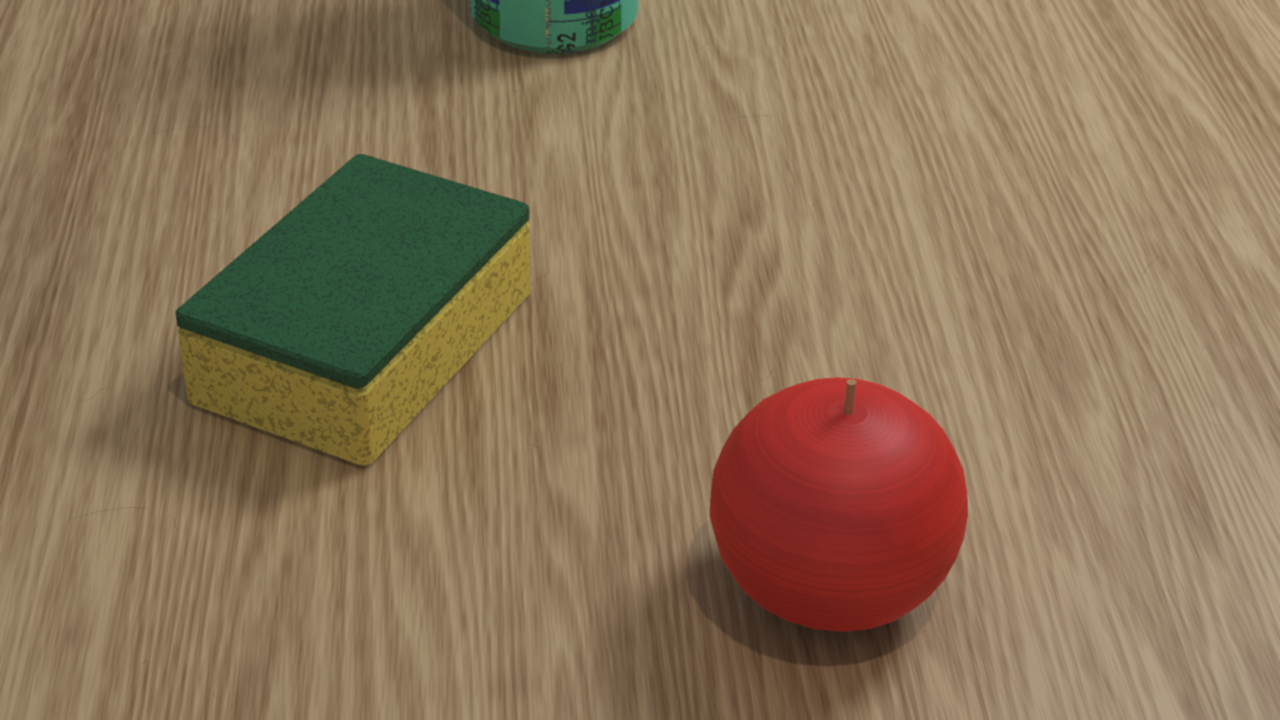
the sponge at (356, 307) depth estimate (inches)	24.5
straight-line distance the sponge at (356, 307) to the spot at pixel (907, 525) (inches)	7.5
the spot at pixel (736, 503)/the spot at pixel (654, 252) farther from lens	spot at pixel (654, 252)
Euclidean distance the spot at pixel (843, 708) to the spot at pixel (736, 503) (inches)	2.5
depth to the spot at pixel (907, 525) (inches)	21.0
